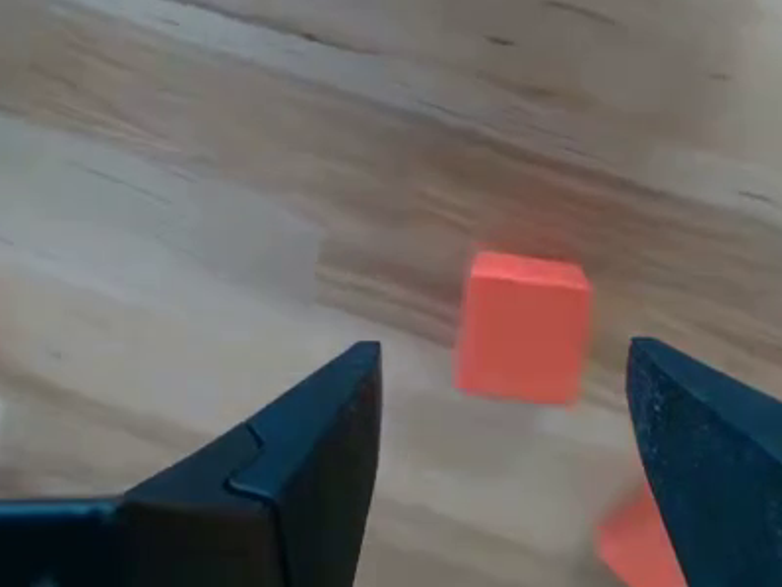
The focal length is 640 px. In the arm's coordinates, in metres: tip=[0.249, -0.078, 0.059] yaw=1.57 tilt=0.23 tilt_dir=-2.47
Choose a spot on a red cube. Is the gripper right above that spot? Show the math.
Red cube: pixel (522, 326)
Going straight down, the gripper lands at: (521, 302)
Error right in the image ≈ 0.000 m
Error up in the image ≈ -0.006 m
Image right, in the arm's axes = (cos(yaw), sin(yaw)) = (cos(1.57), sin(1.57)) = (0.001, 1.000)
Image up, in the arm's axes = (-sin(yaw), cos(yaw)) = (-1.000, 0.001)
Move = error right × image right + error up × image up = 0.000 × (0.001, 1.000) + (-0.006) × (-1.000, 0.001) = (0.006, 0.000) m
New position = tip + move = (0.249, -0.078) + (0.006, 0.000) = (0.255, -0.078) m
Distance to move = √(0.006² + 0.000²) = 0.006 m
Lined up (within 0.02 m)? 0.006 < 0.02, so yes
